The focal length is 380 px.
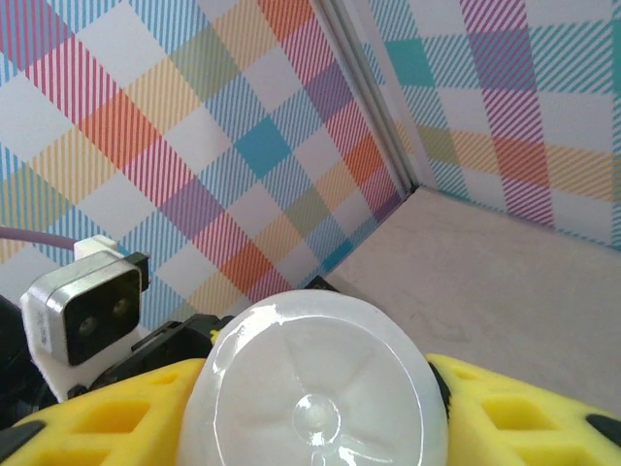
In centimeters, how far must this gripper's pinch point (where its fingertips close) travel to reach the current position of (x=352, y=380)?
2.0

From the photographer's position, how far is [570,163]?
54.3 cm

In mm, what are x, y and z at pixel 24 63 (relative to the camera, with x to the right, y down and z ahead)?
(-373, -226, 501)

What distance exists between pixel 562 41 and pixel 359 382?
52.3 centimetres

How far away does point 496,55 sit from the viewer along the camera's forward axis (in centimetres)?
51.3

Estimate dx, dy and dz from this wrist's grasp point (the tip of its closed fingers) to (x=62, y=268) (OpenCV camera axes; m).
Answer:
(-0.112, -0.020, 0.080)

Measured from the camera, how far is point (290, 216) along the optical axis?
0.801 meters

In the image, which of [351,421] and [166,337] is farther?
[166,337]

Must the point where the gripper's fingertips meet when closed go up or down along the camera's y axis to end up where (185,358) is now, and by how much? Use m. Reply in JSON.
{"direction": "down", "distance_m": 0.041}

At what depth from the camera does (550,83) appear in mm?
482

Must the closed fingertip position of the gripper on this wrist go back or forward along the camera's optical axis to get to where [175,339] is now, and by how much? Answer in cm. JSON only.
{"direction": "forward", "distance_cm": 13.6}

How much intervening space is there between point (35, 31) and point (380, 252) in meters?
0.669

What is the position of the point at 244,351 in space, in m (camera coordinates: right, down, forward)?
(-0.012, 0.023, 0.075)

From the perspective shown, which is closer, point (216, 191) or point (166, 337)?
point (166, 337)

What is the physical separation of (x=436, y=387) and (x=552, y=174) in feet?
2.060

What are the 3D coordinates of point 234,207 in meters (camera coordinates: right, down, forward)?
(-0.136, -0.052, 0.726)

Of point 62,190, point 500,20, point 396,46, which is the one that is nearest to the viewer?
point 500,20

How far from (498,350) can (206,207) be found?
0.533 m

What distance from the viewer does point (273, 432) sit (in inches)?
2.80

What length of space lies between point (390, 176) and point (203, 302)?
512 mm

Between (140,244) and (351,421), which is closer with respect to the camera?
(351,421)

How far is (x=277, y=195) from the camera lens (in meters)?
0.767

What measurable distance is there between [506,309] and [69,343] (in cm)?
59.4

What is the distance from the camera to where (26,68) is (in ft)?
1.651

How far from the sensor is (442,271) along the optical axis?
0.693 metres

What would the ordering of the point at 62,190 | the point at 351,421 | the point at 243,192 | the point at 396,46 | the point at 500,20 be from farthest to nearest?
the point at 243,192
the point at 396,46
the point at 62,190
the point at 500,20
the point at 351,421

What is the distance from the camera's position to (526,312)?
1.866 feet
